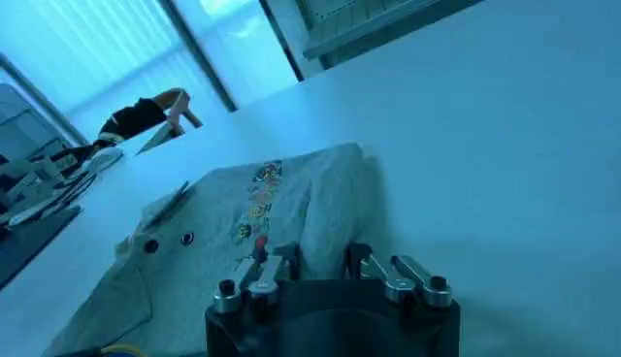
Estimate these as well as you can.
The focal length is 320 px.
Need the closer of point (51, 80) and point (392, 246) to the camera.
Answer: Point (392, 246), I think.
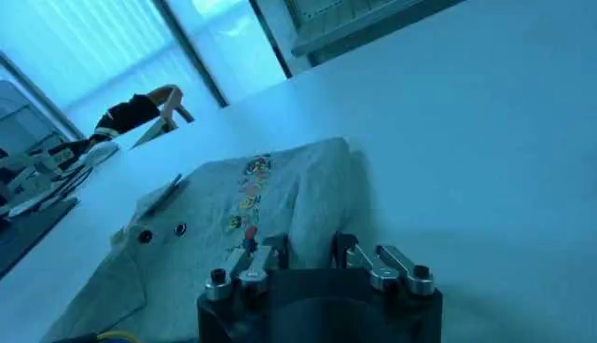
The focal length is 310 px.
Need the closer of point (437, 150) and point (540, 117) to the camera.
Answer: Point (540, 117), I think.
